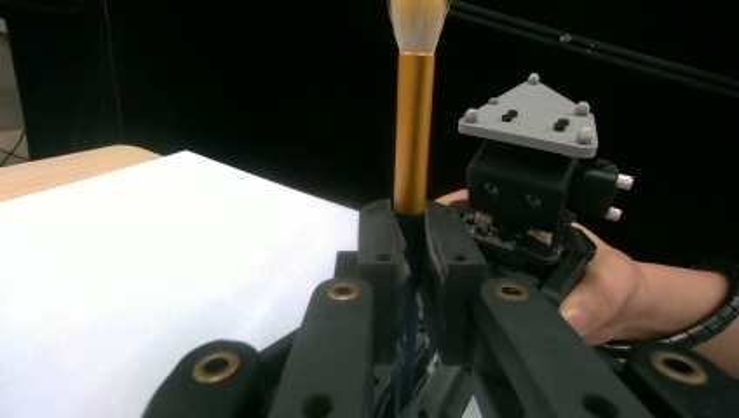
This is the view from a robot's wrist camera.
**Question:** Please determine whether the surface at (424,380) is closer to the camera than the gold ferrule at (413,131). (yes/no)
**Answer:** No.

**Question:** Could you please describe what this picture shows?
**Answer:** A black gripper holds a brush with pale bristles and a gold-coloured ferrule beside a white sheet, while a person's hand holds a black device topped with a grey plate bearing small round markers.

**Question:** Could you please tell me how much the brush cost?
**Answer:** Sorry, the photo can't show its price.

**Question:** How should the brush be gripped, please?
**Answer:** Gently by the handle, keeping the bristles clear.

